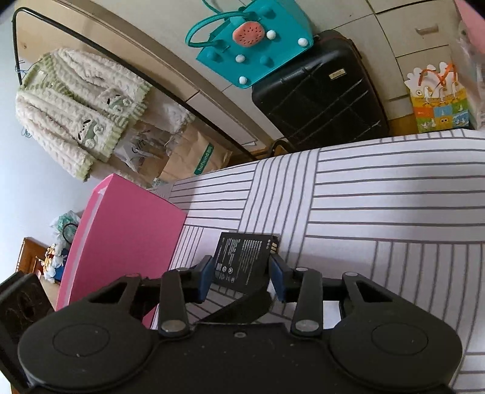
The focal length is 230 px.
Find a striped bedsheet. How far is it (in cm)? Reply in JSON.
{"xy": [394, 211], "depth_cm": 11.6}
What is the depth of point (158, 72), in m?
0.917
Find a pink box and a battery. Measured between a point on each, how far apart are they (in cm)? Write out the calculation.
Pink box: at (128, 232), depth ≈ 23.4 cm
Battery: at (241, 255), depth ≈ 18.3 cm
Gap across the image ≈ 12.7 cm
Depth gap = 23.4 - 18.3 = 5.1 cm
Straight-line distance = √(gap across the image² + depth gap²) = √(12.7² + 5.1²) = 13.7 cm
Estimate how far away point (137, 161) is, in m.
1.412
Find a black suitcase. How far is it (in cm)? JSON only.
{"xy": [320, 99], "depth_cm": 56.2}
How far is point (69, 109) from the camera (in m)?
0.705
